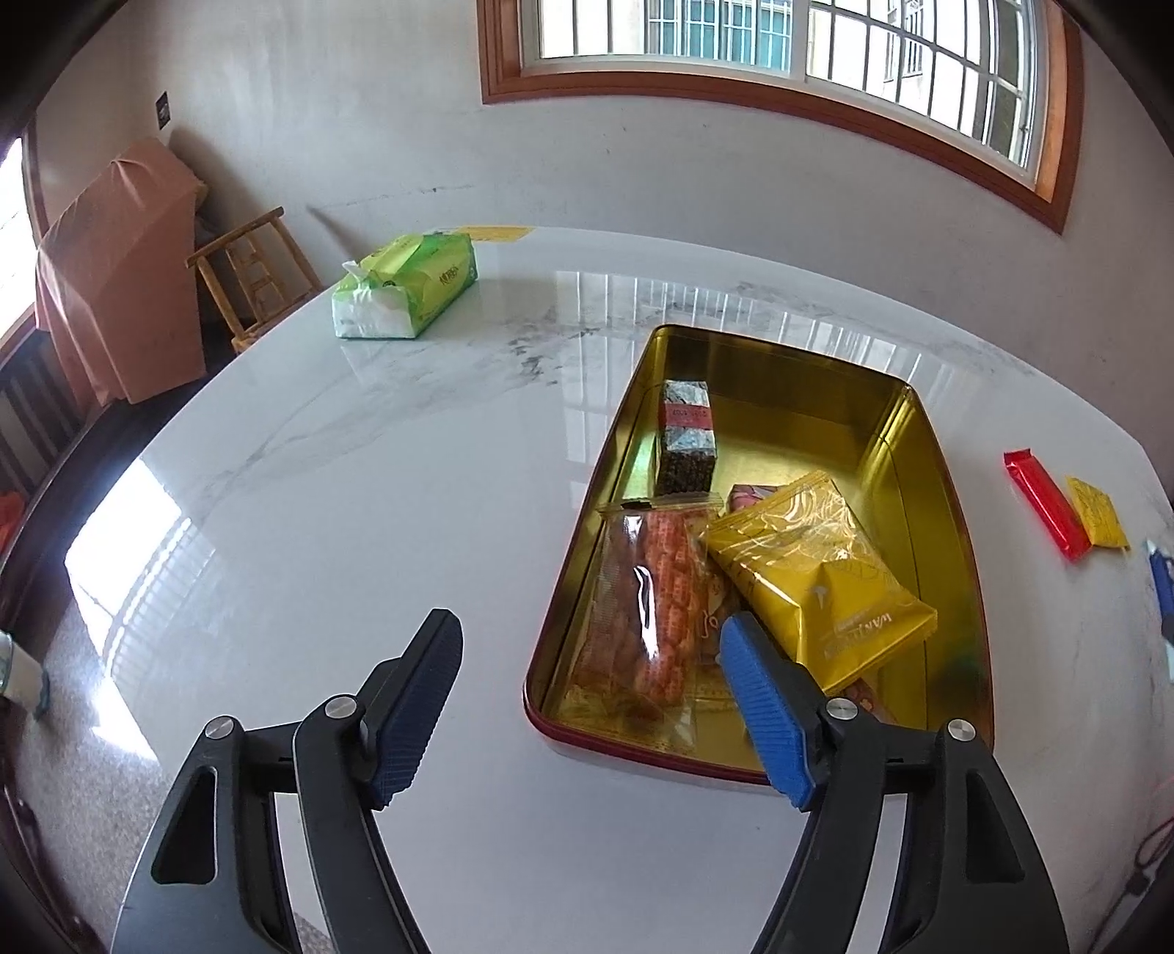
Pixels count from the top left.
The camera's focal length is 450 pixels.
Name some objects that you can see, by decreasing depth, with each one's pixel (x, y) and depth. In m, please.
wooden chair: [268, 299], 1.164 m
green tissue pack: [398, 290], 0.328 m
yellow snack packet: [799, 556], 0.161 m
red snack wrapper: [646, 619], 0.146 m

